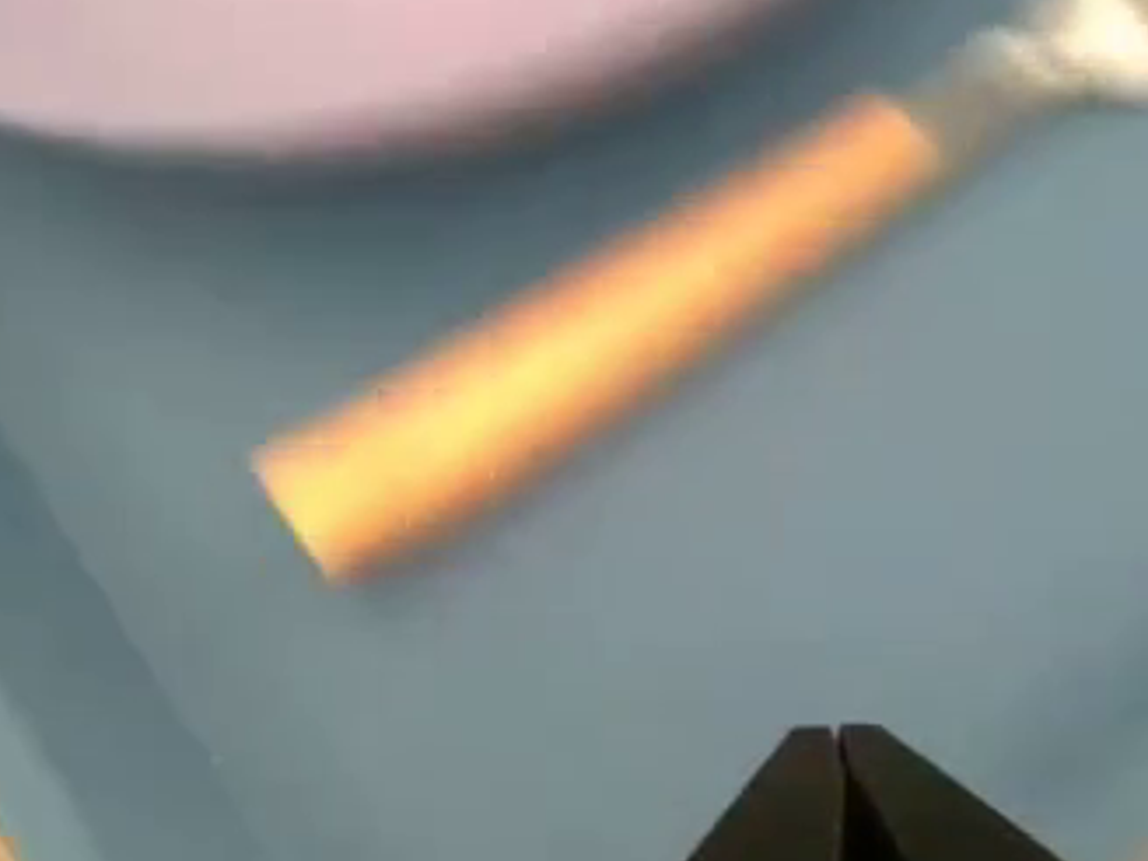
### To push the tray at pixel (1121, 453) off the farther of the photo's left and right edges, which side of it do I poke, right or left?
right

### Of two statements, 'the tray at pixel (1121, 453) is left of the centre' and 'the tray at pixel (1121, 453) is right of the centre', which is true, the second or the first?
the second

